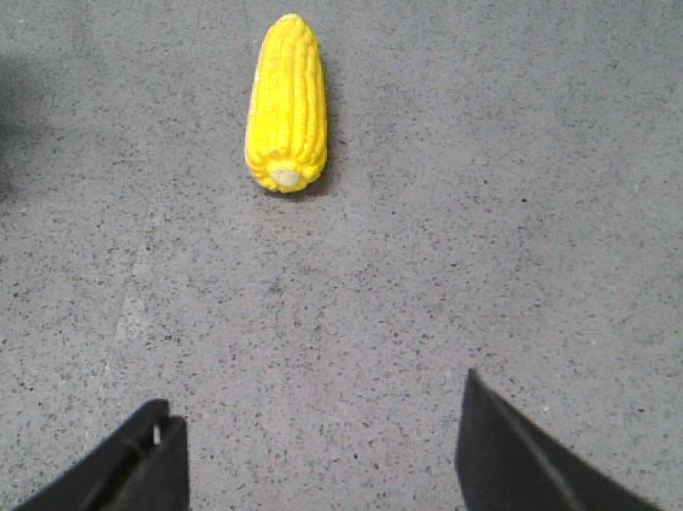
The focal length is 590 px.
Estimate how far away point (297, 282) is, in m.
0.340
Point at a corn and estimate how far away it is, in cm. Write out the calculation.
Pixel: (285, 141)
Endpoints: (250, 103), (325, 103)
Size in pixels = 325 - 250 = 75 px
Actual size ≈ 4.8 cm
Depth = focal length * actual size / size in pixels = 590 * 4.8 / 75 = 37.8 cm
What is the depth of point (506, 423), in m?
0.096
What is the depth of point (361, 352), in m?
0.311
